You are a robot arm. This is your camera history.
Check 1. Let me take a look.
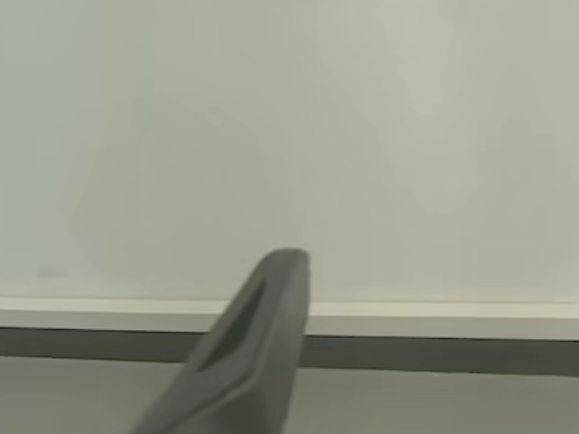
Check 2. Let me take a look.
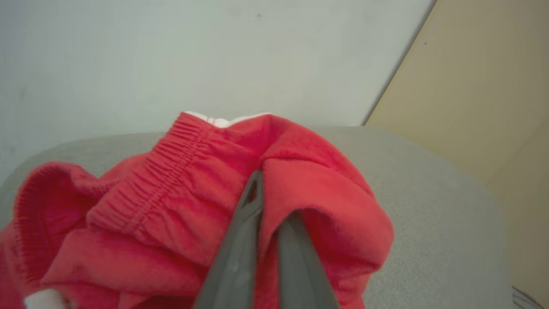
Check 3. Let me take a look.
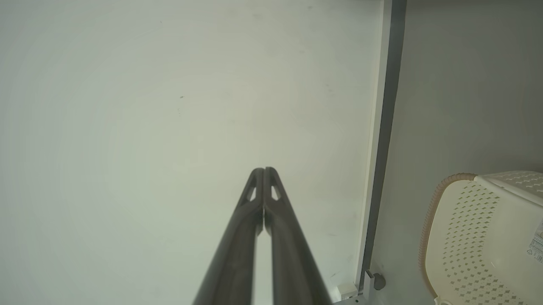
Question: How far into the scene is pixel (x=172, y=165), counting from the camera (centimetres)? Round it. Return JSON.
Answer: {"result_cm": 35}

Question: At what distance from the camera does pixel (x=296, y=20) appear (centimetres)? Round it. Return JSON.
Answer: {"result_cm": 32}

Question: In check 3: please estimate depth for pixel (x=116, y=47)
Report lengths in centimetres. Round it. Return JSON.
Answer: {"result_cm": 29}

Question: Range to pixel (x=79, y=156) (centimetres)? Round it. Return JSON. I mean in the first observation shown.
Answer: {"result_cm": 54}

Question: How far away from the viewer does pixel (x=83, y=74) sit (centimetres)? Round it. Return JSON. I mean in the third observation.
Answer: {"result_cm": 29}

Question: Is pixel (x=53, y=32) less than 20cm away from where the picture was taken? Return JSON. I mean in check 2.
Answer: {"result": false}

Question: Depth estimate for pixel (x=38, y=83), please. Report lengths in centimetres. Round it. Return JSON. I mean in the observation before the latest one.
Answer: {"result_cm": 33}

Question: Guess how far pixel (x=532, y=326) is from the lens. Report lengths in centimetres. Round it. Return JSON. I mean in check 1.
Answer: {"result_cm": 47}

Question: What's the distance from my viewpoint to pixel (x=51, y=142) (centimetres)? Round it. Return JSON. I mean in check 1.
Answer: {"result_cm": 54}

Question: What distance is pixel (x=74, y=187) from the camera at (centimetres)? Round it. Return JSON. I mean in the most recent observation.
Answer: {"result_cm": 33}

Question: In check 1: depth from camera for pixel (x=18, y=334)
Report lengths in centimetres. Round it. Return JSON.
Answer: {"result_cm": 62}

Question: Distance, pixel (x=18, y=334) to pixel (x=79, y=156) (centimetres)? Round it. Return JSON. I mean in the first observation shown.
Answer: {"result_cm": 17}

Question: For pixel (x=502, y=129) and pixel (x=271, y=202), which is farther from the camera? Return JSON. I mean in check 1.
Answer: {"result": "pixel (x=271, y=202)"}

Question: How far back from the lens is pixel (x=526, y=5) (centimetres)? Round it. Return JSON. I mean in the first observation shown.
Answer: {"result_cm": 38}

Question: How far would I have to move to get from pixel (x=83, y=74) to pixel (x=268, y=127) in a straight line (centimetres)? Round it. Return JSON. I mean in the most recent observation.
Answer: {"result_cm": 28}

